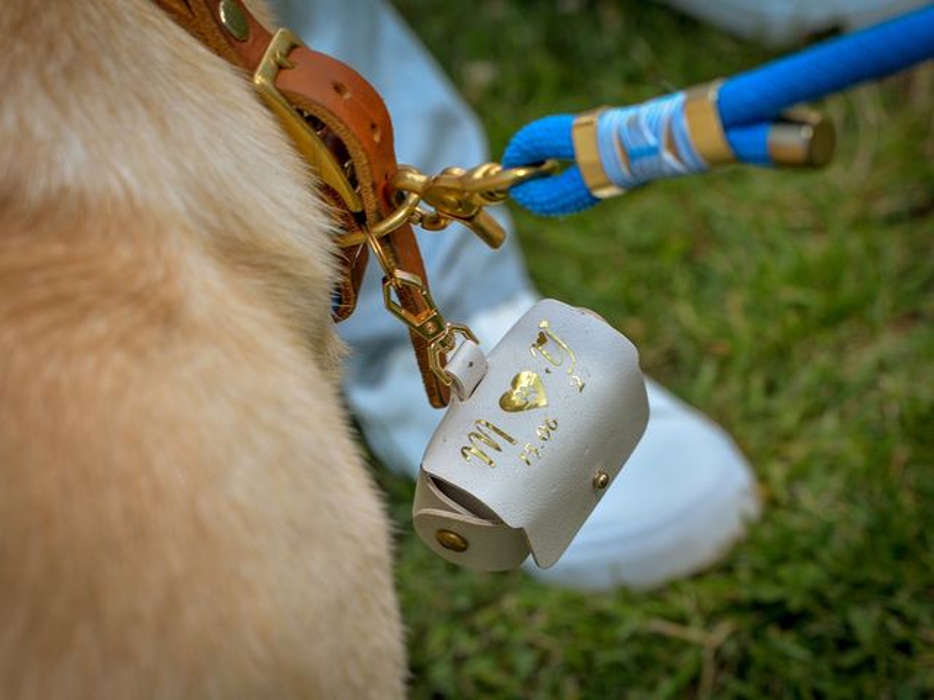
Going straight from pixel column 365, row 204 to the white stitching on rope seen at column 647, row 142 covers 9 centimeters.
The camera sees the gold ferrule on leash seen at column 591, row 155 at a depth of 56 centimeters.
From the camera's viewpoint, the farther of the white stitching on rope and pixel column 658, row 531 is pixel column 658, row 531.
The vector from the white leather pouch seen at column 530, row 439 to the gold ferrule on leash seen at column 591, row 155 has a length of 10 centimeters.
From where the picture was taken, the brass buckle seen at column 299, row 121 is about 50 centimeters away.
